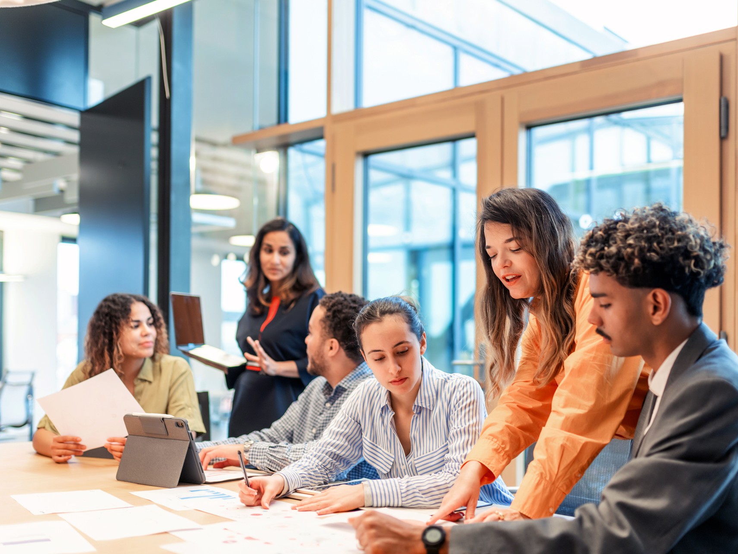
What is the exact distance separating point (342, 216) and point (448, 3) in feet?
4.30

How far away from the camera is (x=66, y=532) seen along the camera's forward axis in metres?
1.45

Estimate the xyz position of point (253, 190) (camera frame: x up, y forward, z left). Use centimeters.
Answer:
(58, 477, 77)

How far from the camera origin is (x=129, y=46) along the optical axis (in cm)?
499

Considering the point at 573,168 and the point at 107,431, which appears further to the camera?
the point at 573,168

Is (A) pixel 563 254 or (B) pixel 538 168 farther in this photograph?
(B) pixel 538 168

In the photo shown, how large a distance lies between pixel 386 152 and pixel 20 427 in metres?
3.89

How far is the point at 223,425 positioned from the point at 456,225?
3314 mm

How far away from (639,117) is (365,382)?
6.18ft

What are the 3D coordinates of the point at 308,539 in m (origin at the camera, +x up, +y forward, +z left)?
(-0.51, 1.37, 0.12)

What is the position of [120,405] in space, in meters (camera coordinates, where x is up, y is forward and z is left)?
(-0.42, 2.30, 0.80)

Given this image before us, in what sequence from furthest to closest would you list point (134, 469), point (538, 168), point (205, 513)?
point (538, 168) → point (134, 469) → point (205, 513)

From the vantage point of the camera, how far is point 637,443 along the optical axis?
3.97 feet

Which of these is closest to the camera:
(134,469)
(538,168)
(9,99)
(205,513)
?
(205,513)

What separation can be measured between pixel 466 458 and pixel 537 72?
223 centimetres

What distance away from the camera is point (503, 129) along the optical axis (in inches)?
133

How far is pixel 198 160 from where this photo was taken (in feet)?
17.1

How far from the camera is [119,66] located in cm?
502

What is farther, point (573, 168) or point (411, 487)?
point (573, 168)

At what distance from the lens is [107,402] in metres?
2.31

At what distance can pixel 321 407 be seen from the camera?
7.72 feet

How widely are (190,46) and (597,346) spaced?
374cm

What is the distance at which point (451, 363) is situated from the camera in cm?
375
